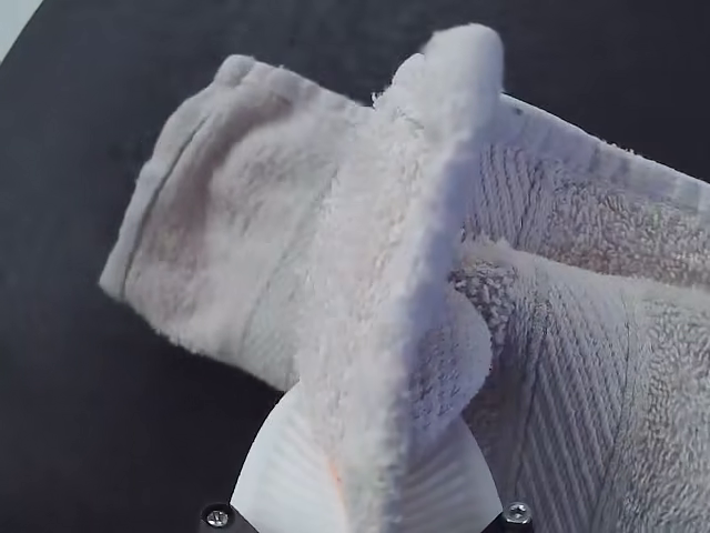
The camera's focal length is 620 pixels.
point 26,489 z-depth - 0.257 m
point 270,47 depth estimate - 0.262 m
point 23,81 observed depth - 0.363 m
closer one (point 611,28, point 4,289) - Point 611,28
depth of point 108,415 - 0.244 m
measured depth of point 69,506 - 0.241 m
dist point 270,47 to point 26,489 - 0.257 m
